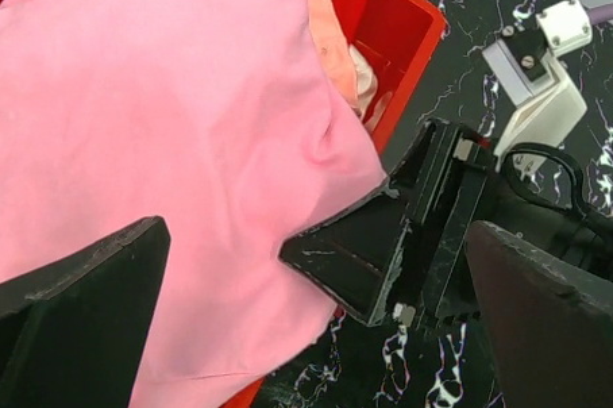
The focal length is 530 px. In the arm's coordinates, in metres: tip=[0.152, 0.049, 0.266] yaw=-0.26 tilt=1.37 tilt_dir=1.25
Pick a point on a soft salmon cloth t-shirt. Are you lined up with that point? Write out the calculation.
Soft salmon cloth t-shirt: at (134, 87)
Spot straight below the gripper: (228, 334)
Gap right in the image ≈ -0.069 m
Gap up in the image ≈ 0.123 m
Image right, in the arm's axes = (cos(yaw), sin(yaw)) = (cos(-0.26), sin(-0.26)) = (0.966, -0.257)
Image up, in the arm's axes = (-sin(yaw), cos(yaw)) = (0.257, 0.966)
Move = gap right * image right + gap up * image up = -0.069 * (0.966, -0.257) + 0.123 * (0.257, 0.966) = (-0.035, 0.137) m
Target = tip + move = (0.152, 0.049) + (-0.035, 0.137) = (0.117, 0.186) m
Distance to move = sqrt((-0.035)^2 + 0.137^2) = 0.141 m
Lined up (within 0.02 m)? 0.141 >= 0.02, so no
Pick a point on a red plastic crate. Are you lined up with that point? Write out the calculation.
Red plastic crate: at (400, 29)
Spot straight below the gripper: (228, 334)
Gap right in the image ≈ 0.146 m
Gap up in the image ≈ 0.307 m
Image right, in the arm's axes = (cos(yaw), sin(yaw)) = (cos(-0.26), sin(-0.26)) = (0.966, -0.257)
Image up, in the arm's axes = (-sin(yaw), cos(yaw)) = (0.257, 0.966)
Move = gap right * image right + gap up * image up = 0.146 * (0.966, -0.257) + 0.307 * (0.257, 0.966) = (0.220, 0.259) m
Target = tip + move = (0.152, 0.049) + (0.220, 0.259) = (0.372, 0.308) m
Distance to move = sqrt(0.220^2 + 0.259^2) = 0.340 m
Lined up (within 0.02 m)? 0.340 >= 0.02, so no
